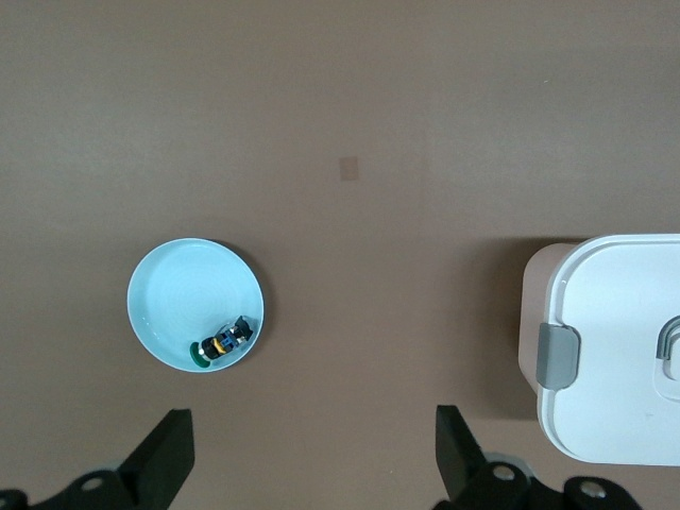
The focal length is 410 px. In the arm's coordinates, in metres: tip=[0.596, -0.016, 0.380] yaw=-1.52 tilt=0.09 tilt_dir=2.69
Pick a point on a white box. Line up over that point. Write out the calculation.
White box: at (615, 320)
Going straight down, the gripper lands at: (348, 257)
Error right in the image ≈ 0.258 m
Error up in the image ≈ -0.038 m
Image right, in the arm's axes = (cos(yaw), sin(yaw)) = (cos(-1.52), sin(-1.52)) = (0.051, -0.999)
Image up, in the arm's axes = (-sin(yaw), cos(yaw)) = (0.999, 0.051)
Move = error right × image right + error up × image up = 0.258 × (0.051, -0.999) + (-0.038) × (0.999, 0.051) = (-0.025, -0.260) m
Target = tip + move = (0.596, -0.016) + (-0.025, -0.260) = (0.571, -0.276) m
Length of the move = √((-0.025)² + (-0.260)²) = 0.261 m
Lined up before the move (within 0.02 m)? 0.261 ≥ 0.02, so no
